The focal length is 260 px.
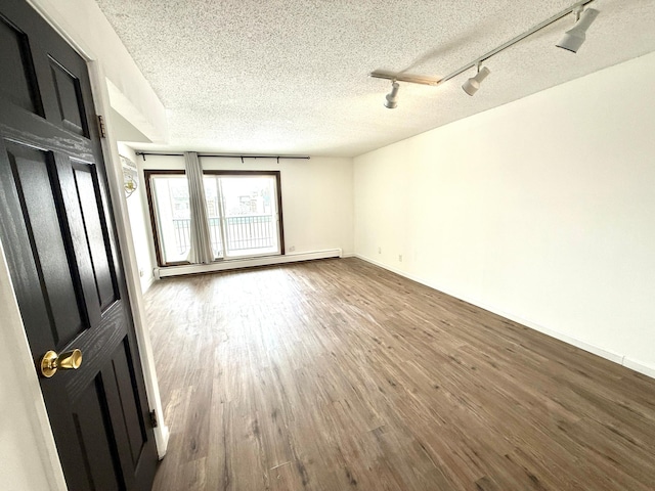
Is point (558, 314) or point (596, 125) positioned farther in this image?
point (558, 314)

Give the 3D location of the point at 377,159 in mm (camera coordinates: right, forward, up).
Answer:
(972, 5012, 1693)

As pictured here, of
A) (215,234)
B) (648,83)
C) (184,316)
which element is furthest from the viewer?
(215,234)

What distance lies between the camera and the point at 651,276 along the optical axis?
1905 mm

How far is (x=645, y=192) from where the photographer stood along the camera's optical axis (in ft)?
6.20

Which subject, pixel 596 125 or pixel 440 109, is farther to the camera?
pixel 440 109

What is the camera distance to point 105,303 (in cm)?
104

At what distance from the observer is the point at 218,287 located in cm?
424

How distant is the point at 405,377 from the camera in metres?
1.99

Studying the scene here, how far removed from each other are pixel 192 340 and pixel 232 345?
1.53 feet

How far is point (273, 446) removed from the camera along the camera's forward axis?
1.46m

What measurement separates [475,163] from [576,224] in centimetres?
124

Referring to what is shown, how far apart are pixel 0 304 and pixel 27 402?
0.80ft

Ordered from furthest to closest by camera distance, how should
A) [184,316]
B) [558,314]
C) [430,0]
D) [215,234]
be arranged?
[215,234] > [184,316] > [558,314] > [430,0]

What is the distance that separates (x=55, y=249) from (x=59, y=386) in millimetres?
390

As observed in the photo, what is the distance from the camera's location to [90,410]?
862 mm

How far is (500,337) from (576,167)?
1.67 m

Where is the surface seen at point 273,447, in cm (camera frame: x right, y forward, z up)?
(-31, 146, -115)

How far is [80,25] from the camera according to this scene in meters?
1.01

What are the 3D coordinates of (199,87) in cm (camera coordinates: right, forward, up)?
(-106, 211, 130)

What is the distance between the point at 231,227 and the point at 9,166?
5.55 meters

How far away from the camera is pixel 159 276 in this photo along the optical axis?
15.6 ft

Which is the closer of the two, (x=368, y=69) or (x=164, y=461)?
(x=164, y=461)
